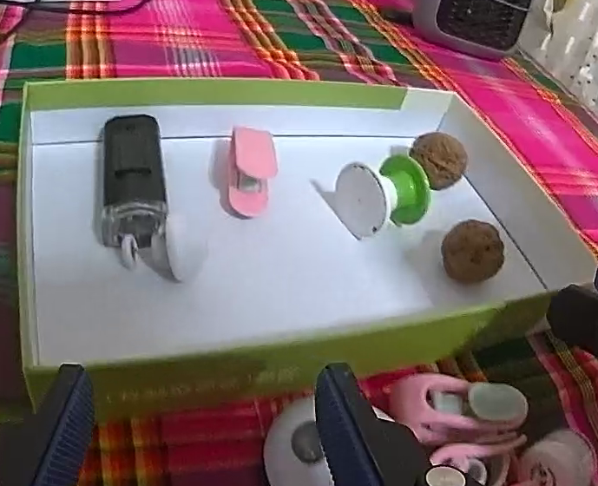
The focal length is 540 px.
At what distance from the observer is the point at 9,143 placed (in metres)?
0.224

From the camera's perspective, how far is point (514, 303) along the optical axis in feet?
0.631

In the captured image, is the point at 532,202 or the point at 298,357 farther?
the point at 532,202

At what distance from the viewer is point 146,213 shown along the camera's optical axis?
0.193 meters

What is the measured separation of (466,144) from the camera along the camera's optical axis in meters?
0.304

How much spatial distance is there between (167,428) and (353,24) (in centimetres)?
40.3

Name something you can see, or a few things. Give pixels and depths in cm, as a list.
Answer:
- shallow green-and-white box [274, 345]: 14.9 cm
- white egg-shaped toy [294, 463]: 14.7 cm
- green-and-white spool [385, 193]: 22.3 cm
- pink clip [251, 172]: 21.8 cm

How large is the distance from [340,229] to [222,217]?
54 millimetres

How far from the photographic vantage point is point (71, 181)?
0.219 m

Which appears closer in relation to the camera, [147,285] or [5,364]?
[5,364]

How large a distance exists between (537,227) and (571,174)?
14.0 centimetres

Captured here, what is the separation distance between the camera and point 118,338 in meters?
0.173

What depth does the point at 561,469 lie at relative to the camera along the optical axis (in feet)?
0.516

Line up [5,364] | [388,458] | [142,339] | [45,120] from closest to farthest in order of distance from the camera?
[388,458] < [5,364] < [142,339] < [45,120]

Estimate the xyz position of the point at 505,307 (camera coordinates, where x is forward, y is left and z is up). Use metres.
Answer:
(0.192, -0.079, -0.024)

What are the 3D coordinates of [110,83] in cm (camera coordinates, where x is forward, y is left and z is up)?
(22.3, 8.3, 7.3)

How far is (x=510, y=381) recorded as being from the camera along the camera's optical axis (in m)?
0.208

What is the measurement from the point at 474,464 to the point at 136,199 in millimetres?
155
